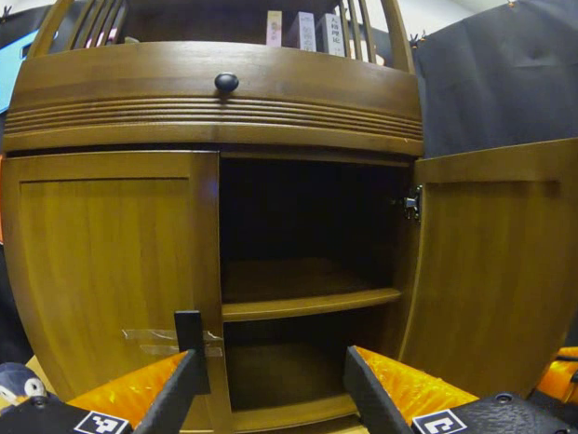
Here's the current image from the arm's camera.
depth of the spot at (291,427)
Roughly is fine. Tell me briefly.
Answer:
The z-distance from the camera to the spot at (291,427) is 45 centimeters.
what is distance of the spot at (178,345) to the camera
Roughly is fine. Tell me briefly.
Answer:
In this image, the depth of the spot at (178,345) is roughly 29 centimeters.
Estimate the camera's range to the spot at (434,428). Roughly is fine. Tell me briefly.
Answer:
The z-distance from the camera to the spot at (434,428) is 6 centimeters.
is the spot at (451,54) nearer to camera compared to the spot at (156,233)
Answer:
no
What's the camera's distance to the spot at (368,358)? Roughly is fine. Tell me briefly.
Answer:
The spot at (368,358) sits 13 centimeters from the camera.
